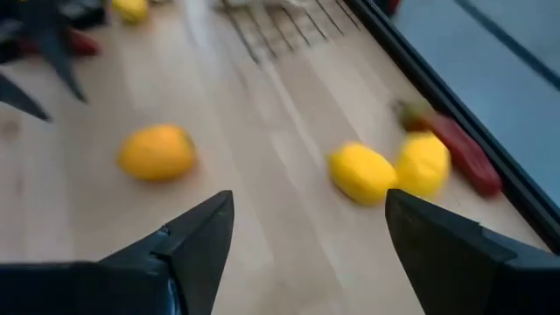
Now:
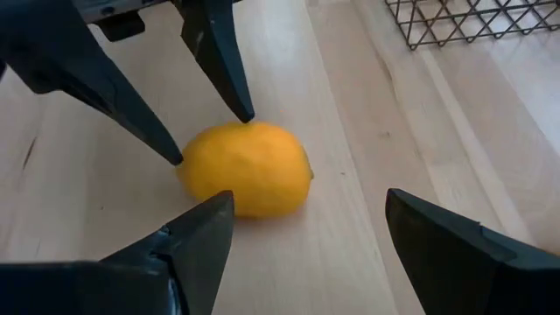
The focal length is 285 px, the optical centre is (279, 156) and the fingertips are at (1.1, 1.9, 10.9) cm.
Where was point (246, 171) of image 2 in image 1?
[154, 153]
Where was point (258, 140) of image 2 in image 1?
[156, 136]
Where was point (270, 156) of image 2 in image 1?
[165, 143]
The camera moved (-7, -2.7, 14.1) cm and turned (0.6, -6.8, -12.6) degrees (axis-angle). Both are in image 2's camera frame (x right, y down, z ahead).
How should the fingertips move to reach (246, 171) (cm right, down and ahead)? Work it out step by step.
Match in image 1: (154, 153)
Lens distortion: small
Corrected for the turn = (154, 153) rotated by (-0.6, 6.8, 12.6) degrees = (195, 134)
Shift in x = 195 - 246 = -51 px
Pixels from centre = 195 - 279 = -84 px
Depth = (focal length * move right - pixels from centre * move ahead) / shift = (285 * (-7) - (-84) * 14.1) / (-51) = (-1995 - (-1184.4)) / (-51) = -810.6 / (-51) = 15.9 cm
Right of the camera = (x - centre x) * depth / focal length = (246 - 279) * 15.9 / 285 = -1.8 cm
Down from the camera = (y - centre y) * depth / focal length = (171 - 156) * 15.9 / 285 = 0.8 cm
Offset = (right, down, depth) - fingertips = (-1.8, 0.8, 15.9) - (1.1, 1.9, 10.9) = (-2.9, -1.1, 5.0) cm
Between the fingers? no
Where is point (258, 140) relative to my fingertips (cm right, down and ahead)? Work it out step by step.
Match in image 1: (156, 136)
Lens distortion: small
Corrected for the turn = (156, 136) rotated by (-0.6, 6.8, 12.6) degrees = (201, 118)
Shift in x = 201 - 258 = -57 px
Pixels from centre = 201 - 279 = -78 px
Depth = (focal length * move right - pixels from centre * move ahead) / shift = (285 * (-7) - (-78) * 14.1) / (-57) = (-1995 - (-1099.8)) / (-57) = -895.2 / (-57) = 15.7 cm
Right of the camera = (x - centre x) * depth / focal length = (258 - 279) * 15.7 / 285 = -1.2 cm
Down from the camera = (y - centre y) * depth / focal length = (140 - 156) * 15.7 / 285 = -0.9 cm
Offset = (right, down, depth) - fingertips = (-1.2, -0.9, 15.7) - (1.1, 1.9, 10.9) = (-2.3, -2.8, 4.8) cm
Between the fingers? no
